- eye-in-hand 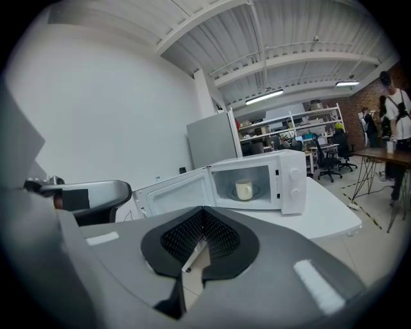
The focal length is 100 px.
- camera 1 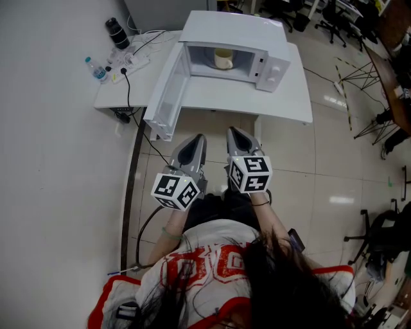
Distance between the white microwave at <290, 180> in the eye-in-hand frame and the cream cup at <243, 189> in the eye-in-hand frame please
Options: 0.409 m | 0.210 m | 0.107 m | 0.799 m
0.210 m
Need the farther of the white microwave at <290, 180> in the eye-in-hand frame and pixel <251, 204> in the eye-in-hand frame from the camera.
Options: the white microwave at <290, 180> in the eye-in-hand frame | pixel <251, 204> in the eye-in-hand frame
pixel <251, 204> in the eye-in-hand frame
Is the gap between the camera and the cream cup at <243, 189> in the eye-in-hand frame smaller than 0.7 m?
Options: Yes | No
Yes
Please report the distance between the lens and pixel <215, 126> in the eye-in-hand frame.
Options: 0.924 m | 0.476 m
0.924 m
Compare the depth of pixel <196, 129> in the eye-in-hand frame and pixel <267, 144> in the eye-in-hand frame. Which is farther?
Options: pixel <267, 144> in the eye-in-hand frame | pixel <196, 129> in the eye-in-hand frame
pixel <267, 144> in the eye-in-hand frame
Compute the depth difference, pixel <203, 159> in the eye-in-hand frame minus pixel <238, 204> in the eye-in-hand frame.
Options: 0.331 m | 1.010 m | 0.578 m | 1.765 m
0.578 m
